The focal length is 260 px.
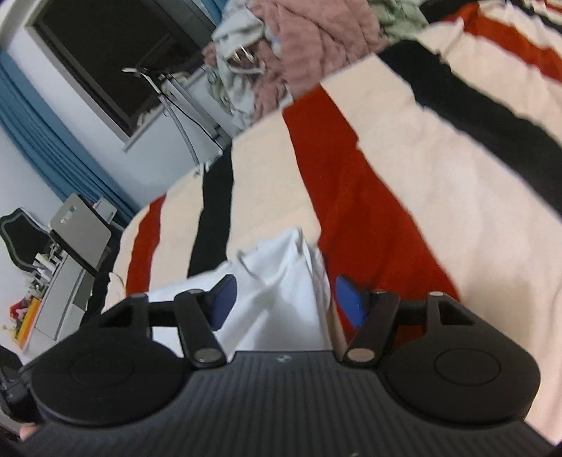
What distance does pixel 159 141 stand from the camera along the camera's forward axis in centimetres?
155.1

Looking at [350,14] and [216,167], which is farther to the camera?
[350,14]

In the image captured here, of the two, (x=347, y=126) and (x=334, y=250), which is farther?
(x=347, y=126)

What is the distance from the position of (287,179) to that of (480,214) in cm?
23.5

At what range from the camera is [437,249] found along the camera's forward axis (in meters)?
0.175

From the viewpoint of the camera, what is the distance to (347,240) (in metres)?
0.221

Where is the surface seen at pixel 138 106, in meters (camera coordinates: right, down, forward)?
(-1.019, -0.773, 1.477)

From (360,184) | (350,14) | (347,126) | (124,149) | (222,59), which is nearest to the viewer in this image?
(360,184)

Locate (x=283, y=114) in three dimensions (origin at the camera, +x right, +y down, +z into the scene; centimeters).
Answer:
(-0.4, -19.3, 45.6)

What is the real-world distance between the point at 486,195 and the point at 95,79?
6.834ft

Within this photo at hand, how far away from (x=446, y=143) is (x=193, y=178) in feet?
1.565

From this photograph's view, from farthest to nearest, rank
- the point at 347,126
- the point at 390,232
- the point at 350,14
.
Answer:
1. the point at 350,14
2. the point at 347,126
3. the point at 390,232

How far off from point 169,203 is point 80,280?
1093mm

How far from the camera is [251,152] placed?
438 mm

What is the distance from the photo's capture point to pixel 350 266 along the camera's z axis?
0.202 metres

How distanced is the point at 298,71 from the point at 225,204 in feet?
2.190

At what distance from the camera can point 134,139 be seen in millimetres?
1511

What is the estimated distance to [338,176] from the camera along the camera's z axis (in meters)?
0.285

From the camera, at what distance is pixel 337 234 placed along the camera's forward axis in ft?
0.759

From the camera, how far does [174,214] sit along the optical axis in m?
0.485

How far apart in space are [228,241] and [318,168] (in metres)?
0.145

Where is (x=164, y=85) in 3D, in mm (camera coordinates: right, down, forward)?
(-614, -672, 1098)

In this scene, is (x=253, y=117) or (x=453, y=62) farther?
(x=253, y=117)
